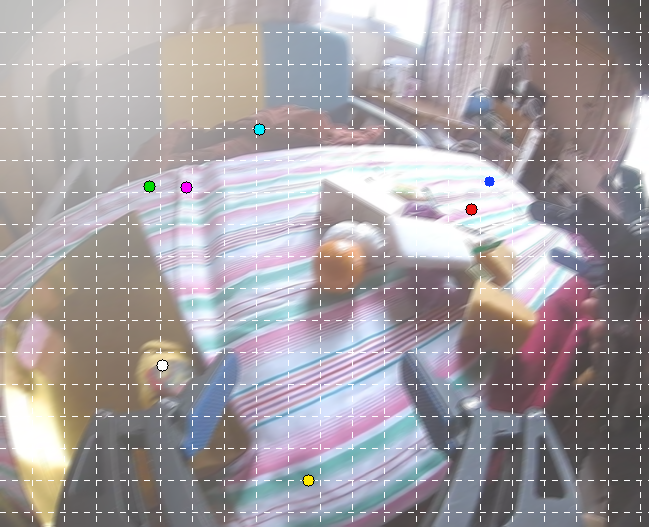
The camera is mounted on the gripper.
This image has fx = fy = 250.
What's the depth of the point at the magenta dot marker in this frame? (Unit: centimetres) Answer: 34.6
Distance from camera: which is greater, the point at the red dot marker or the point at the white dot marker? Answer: point at the red dot marker
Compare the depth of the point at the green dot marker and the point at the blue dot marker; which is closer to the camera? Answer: point at the green dot marker
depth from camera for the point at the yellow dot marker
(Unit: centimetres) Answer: 14.2
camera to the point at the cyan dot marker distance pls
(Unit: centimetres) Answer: 48.0
